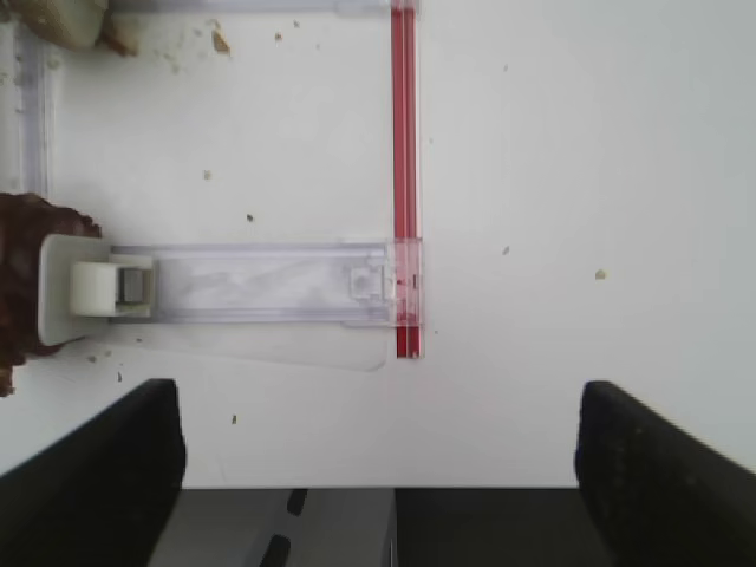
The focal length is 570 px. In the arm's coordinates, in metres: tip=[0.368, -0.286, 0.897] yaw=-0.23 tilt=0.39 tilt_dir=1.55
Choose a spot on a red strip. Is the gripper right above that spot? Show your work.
Red strip: at (405, 178)
Going straight down, the gripper lands at: (403, 341)
Gap right in the picture ≈ 0.001 m
Gap up in the picture ≈ 0.072 m
Picture right, in the arm's axes = (cos(yaw), sin(yaw)) = (cos(-0.23), sin(-0.23)) = (0.974, -0.228)
Picture up, in the arm's axes = (-sin(yaw), cos(yaw)) = (0.228, 0.974)
Move = gap right × picture right + gap up × picture up = 0.001 × (0.974, -0.228) + 0.072 × (0.228, 0.974) = (0.017, 0.070) m
Target = tip + move = (0.368, -0.286) + (0.017, 0.070) = (0.385, -0.216) m
Distance to move = √(0.017² + 0.070²) = 0.072 m
Lined up (within 0.02 m)? 0.072 ≥ 0.02, so no
